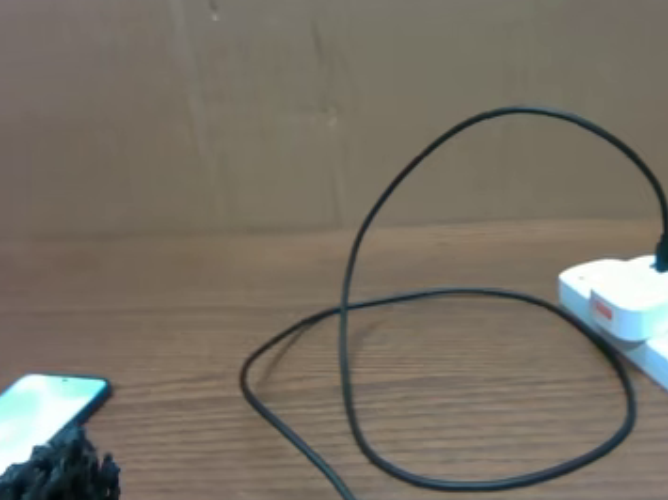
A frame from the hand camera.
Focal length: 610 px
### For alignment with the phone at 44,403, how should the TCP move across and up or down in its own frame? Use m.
left by 0.255; down by 0.190

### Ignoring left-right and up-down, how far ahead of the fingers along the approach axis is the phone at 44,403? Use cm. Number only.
25.4

